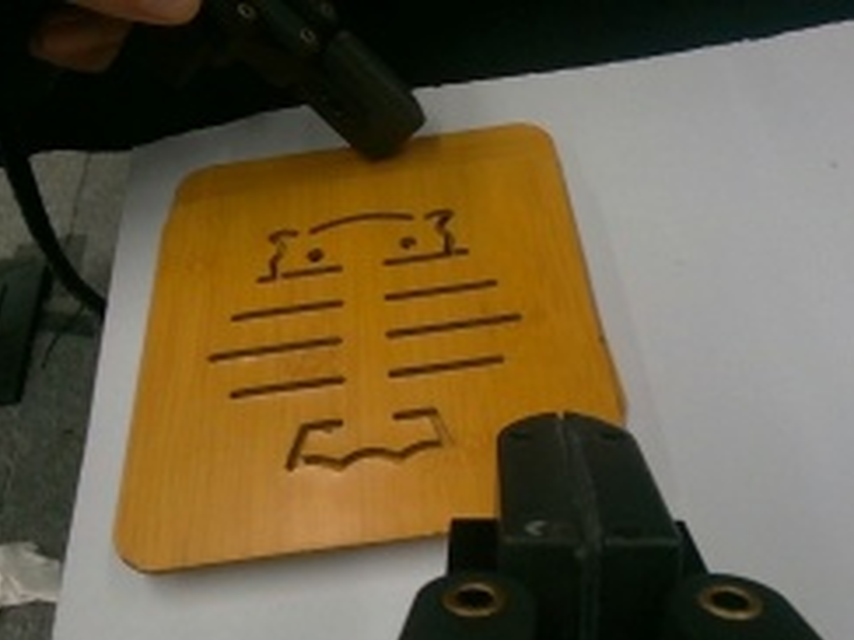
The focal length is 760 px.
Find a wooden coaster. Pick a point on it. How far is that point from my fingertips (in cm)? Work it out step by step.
Where the fingertips would meet: pixel (542, 464), depth ~ 11.2 cm
Wooden coaster: pixel (372, 313), depth ~ 24.0 cm
Ahead = object depth - fingertip depth = 24.0 - 11.2 = 12.8 cm
Right of the fingertips ~ -4.3 cm
Down from the fingertips ~ -4.0 cm
Straight-line distance = sqrt(ahead**2 + right**2 + down**2) = sqrt(12.8**2 + (-4.3)**2 + (-4.0)**2) = 14.1 cm
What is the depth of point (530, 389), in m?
0.220
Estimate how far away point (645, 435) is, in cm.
22.3
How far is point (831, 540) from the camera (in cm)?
20.1
